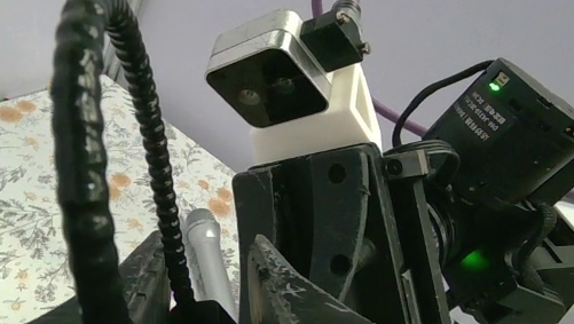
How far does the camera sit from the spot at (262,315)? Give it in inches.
4 inches

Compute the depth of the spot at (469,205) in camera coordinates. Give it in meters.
0.26 meters

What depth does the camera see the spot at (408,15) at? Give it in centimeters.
73 centimeters

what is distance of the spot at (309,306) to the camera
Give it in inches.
4 inches

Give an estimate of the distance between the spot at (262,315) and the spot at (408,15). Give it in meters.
0.69 meters

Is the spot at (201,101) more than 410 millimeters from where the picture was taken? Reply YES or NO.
YES

